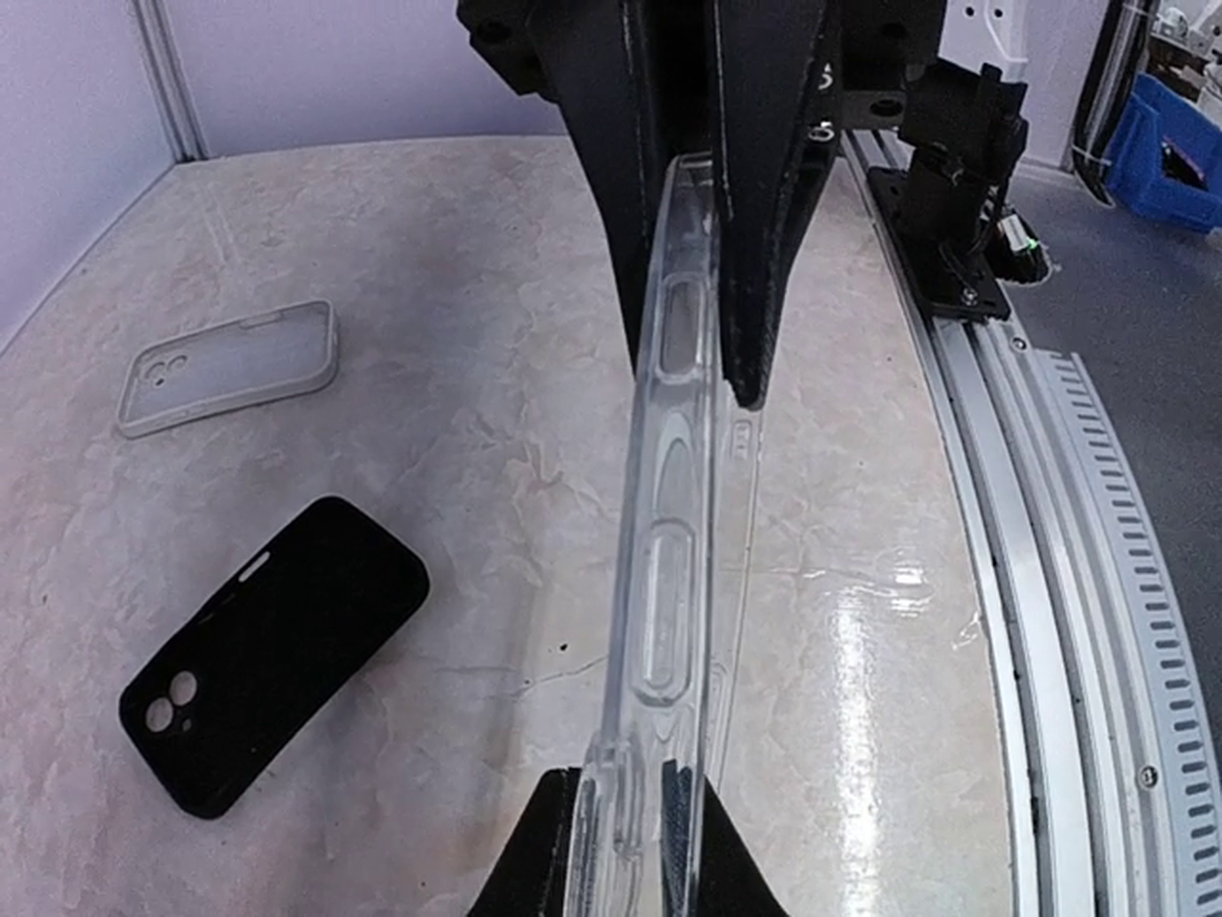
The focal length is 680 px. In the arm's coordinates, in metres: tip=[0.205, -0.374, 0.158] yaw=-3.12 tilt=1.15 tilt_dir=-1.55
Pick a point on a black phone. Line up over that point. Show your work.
Black phone: at (302, 616)
Going straight down, the gripper lands at: (626, 873)
Error right in the picture ~ -0.139 m
Error up in the picture ~ 0.101 m
Picture right, in the arm's axes = (cos(yaw), sin(yaw)) = (cos(-3.12), sin(-3.12)) = (-1.000, -0.022)
Picture up, in the arm's axes = (-sin(yaw), cos(yaw)) = (0.022, -1.000)
Move = error right * picture right + error up * picture up = -0.139 * (-1.000, -0.022) + 0.101 * (0.022, -1.000) = (0.141, -0.098) m
Target = tip + move = (0.205, -0.374) + (0.141, -0.098) = (0.346, -0.472) m
Length of the move = sqrt(0.141**2 + (-0.098)**2) = 0.172 m
Lined up to begin with (within 0.02 m)? 0.172 >= 0.02, so no
